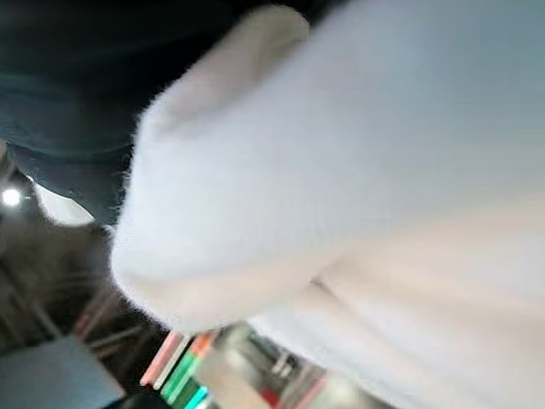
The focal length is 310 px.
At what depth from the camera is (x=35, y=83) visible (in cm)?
5.8

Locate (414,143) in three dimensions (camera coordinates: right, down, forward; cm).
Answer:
(2.2, -0.9, 5.2)

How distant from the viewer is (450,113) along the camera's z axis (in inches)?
2.00

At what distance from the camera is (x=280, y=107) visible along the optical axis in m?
0.06

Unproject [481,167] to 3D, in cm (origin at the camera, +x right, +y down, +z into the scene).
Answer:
(3.2, -0.6, 5.2)

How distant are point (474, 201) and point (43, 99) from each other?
0.08m

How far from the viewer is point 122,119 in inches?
2.52

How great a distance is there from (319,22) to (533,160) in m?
0.04

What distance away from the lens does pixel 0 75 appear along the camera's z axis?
0.06 meters

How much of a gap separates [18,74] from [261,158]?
48 millimetres

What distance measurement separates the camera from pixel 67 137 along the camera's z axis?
6.4 centimetres

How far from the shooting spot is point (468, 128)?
51mm

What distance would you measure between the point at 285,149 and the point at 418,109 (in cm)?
2.3

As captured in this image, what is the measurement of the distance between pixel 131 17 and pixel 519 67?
60mm

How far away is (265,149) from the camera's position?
0.06 meters

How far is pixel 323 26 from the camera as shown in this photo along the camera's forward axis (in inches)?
2.55

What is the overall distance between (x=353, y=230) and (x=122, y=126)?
0.05 meters

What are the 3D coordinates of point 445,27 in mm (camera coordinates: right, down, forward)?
(26, -26, 51)
